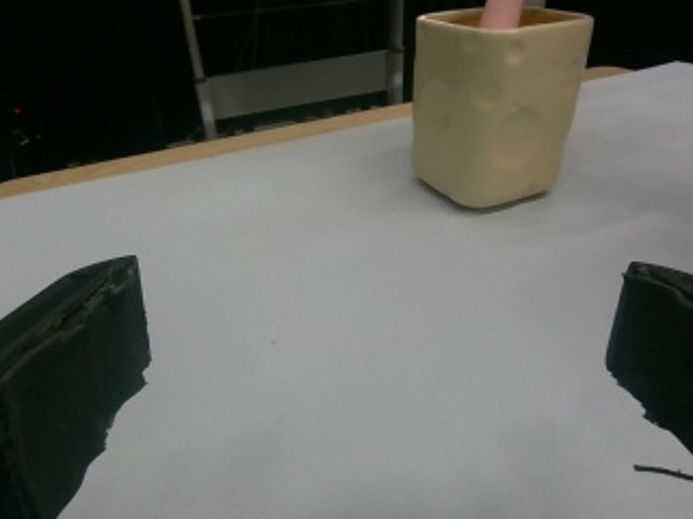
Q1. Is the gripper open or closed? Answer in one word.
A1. Open

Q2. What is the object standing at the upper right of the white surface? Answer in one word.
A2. Cup

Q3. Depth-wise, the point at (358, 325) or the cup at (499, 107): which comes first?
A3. The point at (358, 325).

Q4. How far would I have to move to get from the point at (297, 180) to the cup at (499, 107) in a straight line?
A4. 0.161 m.

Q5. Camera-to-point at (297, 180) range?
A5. 0.367 m.

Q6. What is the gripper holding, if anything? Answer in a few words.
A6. Nothing at all

